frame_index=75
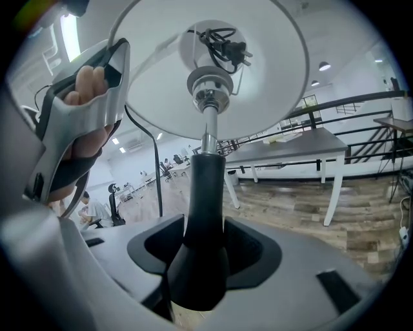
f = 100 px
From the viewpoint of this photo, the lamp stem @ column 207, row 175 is 8.2 cm away.
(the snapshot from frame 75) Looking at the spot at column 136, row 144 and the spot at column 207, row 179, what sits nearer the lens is the spot at column 207, row 179.
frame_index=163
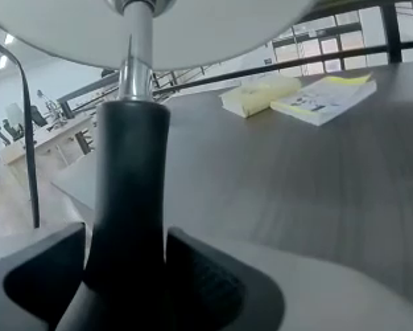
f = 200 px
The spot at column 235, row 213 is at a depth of 33.1 cm.
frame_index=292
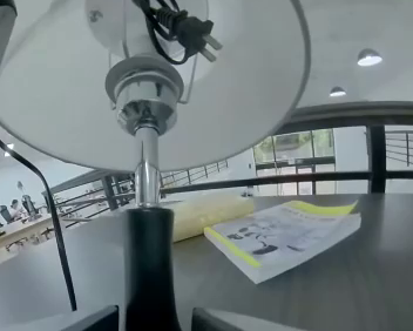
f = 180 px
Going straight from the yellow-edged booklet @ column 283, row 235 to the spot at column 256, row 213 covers 12.0 cm.
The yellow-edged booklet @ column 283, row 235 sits 28.3 cm from the camera.
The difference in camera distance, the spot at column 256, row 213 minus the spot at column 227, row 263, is 14.8 cm.
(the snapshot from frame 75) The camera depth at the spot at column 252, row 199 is 138.0 cm.
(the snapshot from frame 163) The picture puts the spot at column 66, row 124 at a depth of 146.4 cm.
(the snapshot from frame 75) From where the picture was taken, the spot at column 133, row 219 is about 215.3 cm away.
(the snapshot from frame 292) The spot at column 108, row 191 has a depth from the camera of 111.3 cm.
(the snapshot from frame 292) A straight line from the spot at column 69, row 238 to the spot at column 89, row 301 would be 42.2 cm long.
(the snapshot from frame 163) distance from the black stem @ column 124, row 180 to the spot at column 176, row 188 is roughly 34.0 cm
